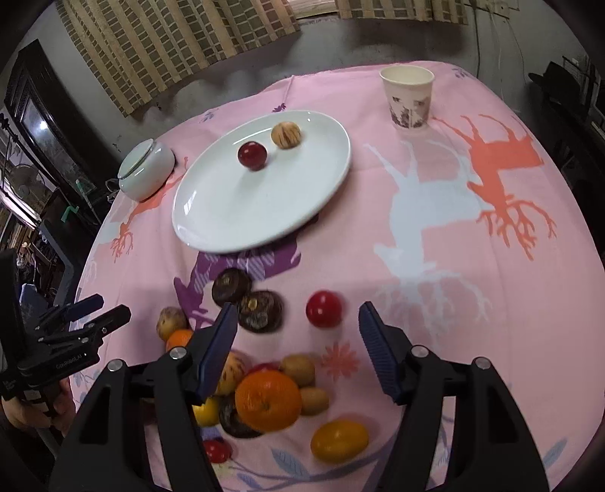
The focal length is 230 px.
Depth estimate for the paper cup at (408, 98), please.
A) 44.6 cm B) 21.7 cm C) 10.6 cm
B) 21.7 cm
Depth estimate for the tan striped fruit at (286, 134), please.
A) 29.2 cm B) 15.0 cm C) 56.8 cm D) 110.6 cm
A) 29.2 cm
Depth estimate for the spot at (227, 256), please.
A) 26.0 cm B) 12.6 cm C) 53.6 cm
A) 26.0 cm
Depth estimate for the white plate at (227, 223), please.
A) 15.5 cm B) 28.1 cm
B) 28.1 cm
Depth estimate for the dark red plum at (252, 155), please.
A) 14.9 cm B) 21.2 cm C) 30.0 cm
C) 30.0 cm
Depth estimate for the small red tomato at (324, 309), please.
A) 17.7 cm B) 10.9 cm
A) 17.7 cm
